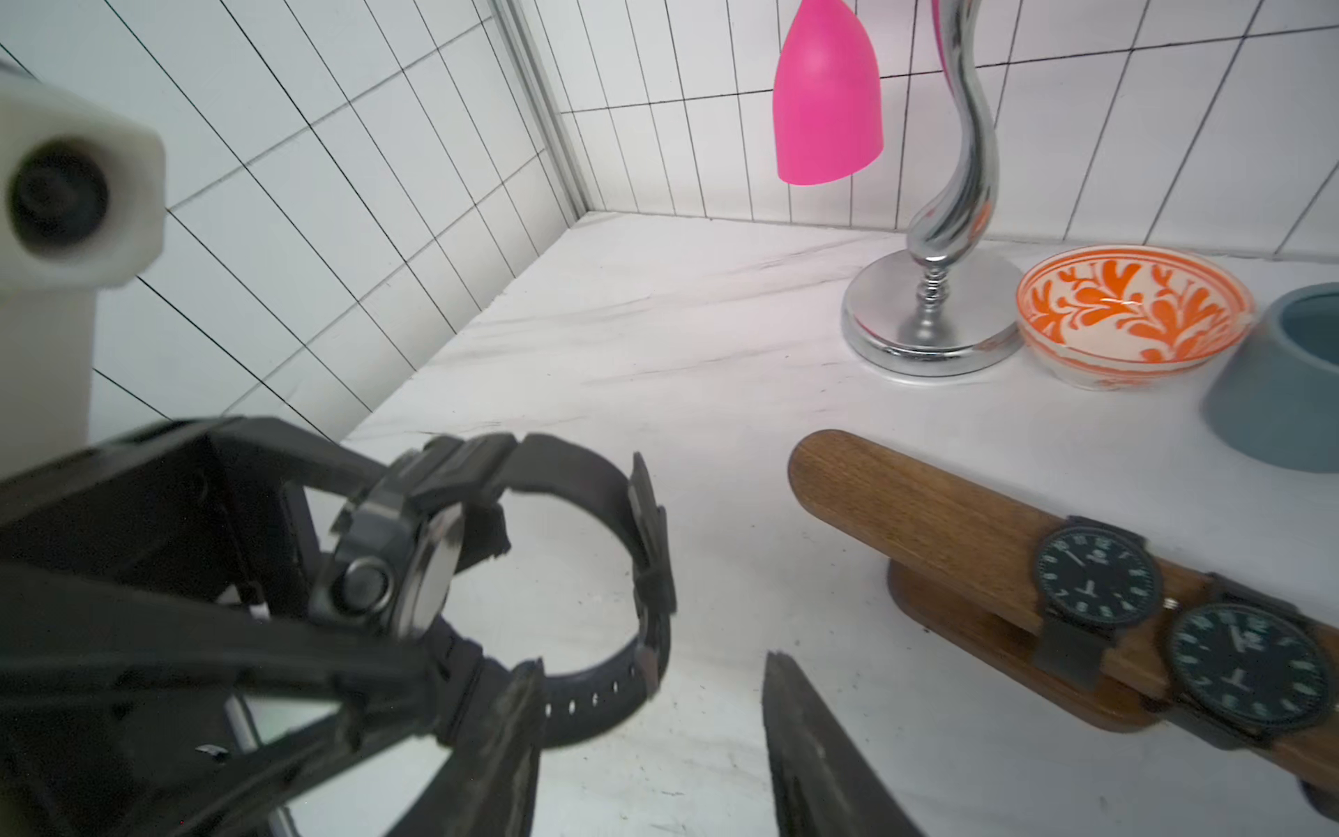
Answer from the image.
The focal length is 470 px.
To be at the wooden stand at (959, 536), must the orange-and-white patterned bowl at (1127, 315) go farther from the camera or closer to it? Closer
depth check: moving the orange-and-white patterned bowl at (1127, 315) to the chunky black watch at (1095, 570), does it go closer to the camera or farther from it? Closer
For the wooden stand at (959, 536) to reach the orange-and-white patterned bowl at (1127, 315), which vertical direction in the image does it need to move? Up
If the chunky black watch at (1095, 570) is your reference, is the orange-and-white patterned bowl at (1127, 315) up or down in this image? Up
